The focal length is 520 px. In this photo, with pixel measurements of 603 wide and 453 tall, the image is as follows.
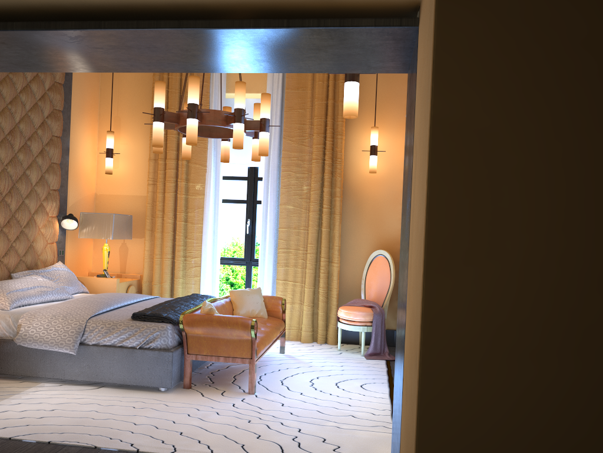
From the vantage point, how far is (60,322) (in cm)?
416

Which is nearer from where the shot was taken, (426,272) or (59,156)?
(426,272)

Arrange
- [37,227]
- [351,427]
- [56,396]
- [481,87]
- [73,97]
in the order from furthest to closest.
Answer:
[73,97] → [37,227] → [56,396] → [351,427] → [481,87]

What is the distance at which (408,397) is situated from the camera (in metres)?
1.79

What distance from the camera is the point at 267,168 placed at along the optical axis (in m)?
6.35

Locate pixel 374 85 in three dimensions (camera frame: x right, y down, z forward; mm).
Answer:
(881, -1819, 6272)

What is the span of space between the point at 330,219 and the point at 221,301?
1.76 m

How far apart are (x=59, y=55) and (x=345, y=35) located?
1432 millimetres

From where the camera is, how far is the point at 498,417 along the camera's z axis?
1468mm

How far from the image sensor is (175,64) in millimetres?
2634

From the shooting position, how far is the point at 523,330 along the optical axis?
4.79 ft

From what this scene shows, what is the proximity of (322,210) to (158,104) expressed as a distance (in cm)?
254

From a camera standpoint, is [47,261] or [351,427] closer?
[351,427]

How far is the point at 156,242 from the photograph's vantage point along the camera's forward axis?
6.39 metres

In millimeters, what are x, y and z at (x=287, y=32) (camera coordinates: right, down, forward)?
(-60, -843, 2154)

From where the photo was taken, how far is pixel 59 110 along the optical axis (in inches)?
227

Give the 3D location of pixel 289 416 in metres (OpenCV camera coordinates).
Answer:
(-0.08, 1.25, 3.65)

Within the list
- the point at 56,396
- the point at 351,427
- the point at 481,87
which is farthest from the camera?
the point at 56,396

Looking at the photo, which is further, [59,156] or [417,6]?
[59,156]

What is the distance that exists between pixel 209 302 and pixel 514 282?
333 centimetres

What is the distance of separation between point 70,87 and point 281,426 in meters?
4.65

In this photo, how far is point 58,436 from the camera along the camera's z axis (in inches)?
124

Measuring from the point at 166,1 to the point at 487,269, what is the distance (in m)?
1.63
